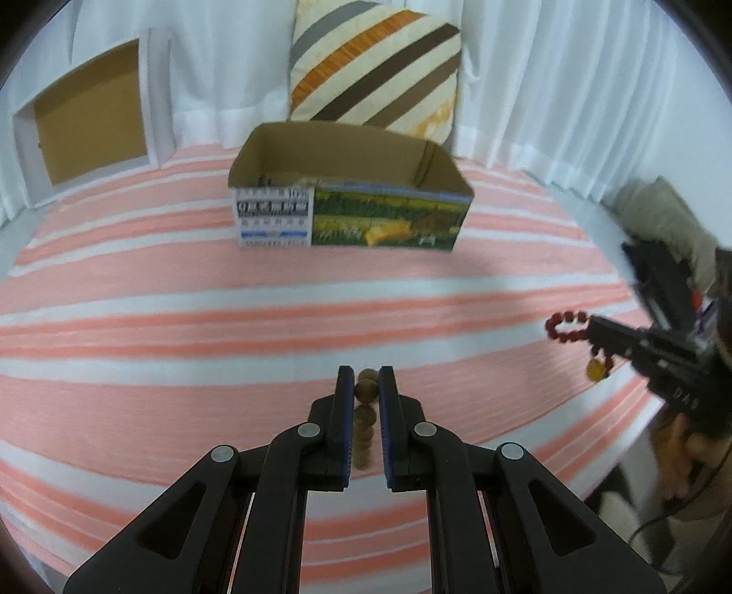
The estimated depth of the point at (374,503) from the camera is 6.3 inches.
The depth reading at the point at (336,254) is 12.6 inches.
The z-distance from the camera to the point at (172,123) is 16.7 inches.
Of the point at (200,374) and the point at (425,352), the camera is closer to the point at (200,374).
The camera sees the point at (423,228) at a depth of 12.7 inches.
